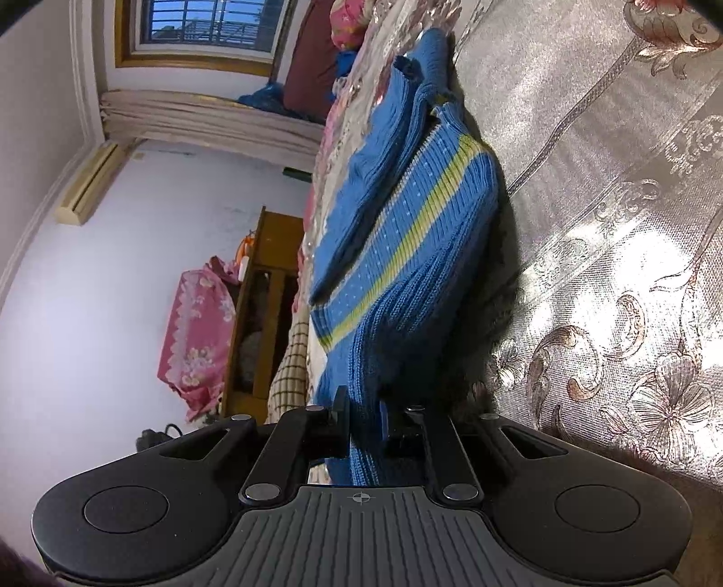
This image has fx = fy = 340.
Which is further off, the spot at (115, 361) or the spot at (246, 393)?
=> the spot at (115, 361)
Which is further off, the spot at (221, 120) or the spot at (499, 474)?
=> the spot at (221, 120)
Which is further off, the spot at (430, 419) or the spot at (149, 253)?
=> the spot at (149, 253)
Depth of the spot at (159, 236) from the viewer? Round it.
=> 197 centimeters
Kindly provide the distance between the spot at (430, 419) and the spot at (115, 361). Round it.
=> 212 centimeters
